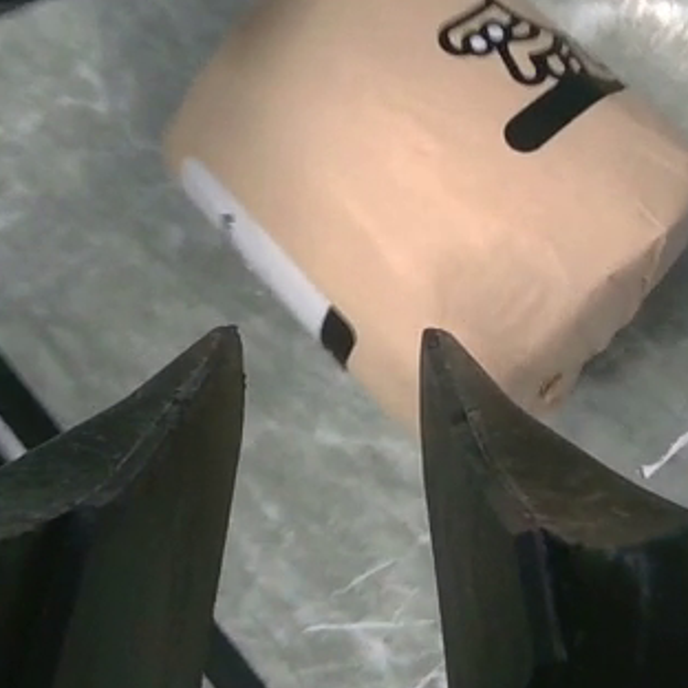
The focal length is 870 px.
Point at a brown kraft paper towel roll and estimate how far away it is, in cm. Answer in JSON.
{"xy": [409, 151], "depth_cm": 19.6}
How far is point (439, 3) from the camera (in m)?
0.208
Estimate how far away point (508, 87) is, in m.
0.197
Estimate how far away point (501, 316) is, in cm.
18.7
